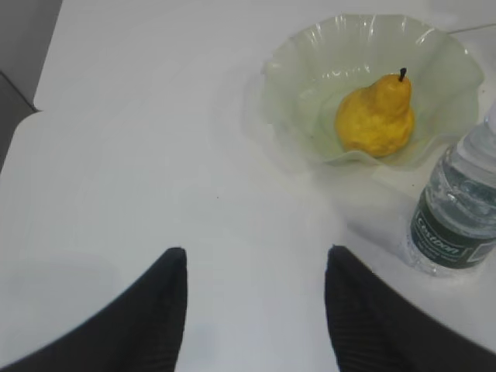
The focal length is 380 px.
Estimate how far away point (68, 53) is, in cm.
58.5
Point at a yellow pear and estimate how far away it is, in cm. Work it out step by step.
Pixel: (374, 123)
Opposite edges: (365, 87), (392, 153)
Size in the image = √((392 - 365)² + (153 - 87)²) = 71 px
Physical size ≈ 6.8 cm
Distance from the camera = focal length · physical size / size in the image = 380 · 6.8 / 71 = 36.4 cm
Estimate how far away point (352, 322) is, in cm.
9.5
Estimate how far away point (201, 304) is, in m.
0.334
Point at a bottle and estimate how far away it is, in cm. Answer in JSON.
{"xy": [452, 236], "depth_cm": 25.8}
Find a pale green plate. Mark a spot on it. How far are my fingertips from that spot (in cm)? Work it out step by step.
Where the fingertips would meet: at (255, 273), depth ≈ 12.0 cm
Pale green plate: at (338, 56), depth ≈ 46.1 cm
Ahead = object depth - fingertip depth = 46.1 - 12.0 = 34.1 cm
Right of the fingertips ≈ 10.5 cm
Down from the fingertips ≈ -17.3 cm
Distance = √(ahead² + right² + down²) = √(34.1² + 10.5² + (-17.3)²) = 39.7 cm
